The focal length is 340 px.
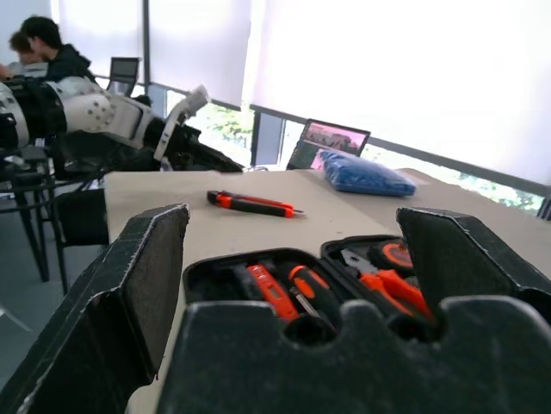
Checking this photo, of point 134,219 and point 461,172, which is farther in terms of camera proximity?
point 461,172

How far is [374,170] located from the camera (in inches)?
27.16

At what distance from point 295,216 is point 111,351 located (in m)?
0.492

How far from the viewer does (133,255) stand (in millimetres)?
65

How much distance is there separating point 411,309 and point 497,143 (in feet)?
2.322

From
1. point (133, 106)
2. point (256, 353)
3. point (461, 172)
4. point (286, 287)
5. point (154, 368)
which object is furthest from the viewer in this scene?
point (461, 172)

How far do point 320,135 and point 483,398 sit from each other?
120.0 cm

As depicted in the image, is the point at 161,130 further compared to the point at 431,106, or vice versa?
the point at 431,106

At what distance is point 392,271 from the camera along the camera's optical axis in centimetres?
34.3

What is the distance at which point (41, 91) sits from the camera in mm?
378

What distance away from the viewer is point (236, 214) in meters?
0.516

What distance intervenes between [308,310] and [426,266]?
0.715ft

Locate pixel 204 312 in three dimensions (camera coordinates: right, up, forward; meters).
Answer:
(-0.010, -0.017, 0.053)

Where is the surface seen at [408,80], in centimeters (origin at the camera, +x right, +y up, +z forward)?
(40.9, 36.8, 99.5)

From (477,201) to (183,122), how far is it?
645 millimetres

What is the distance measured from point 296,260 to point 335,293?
0.210 ft

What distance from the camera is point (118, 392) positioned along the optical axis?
6.2cm

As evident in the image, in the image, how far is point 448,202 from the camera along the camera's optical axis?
2.349 feet

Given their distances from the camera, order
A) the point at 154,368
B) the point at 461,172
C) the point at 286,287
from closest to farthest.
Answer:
the point at 154,368 < the point at 286,287 < the point at 461,172

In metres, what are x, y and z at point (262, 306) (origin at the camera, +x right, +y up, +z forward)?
(-0.001, -0.016, 0.055)

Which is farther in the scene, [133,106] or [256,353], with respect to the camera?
[133,106]

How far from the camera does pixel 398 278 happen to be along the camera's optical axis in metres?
0.332

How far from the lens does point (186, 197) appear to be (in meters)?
0.536
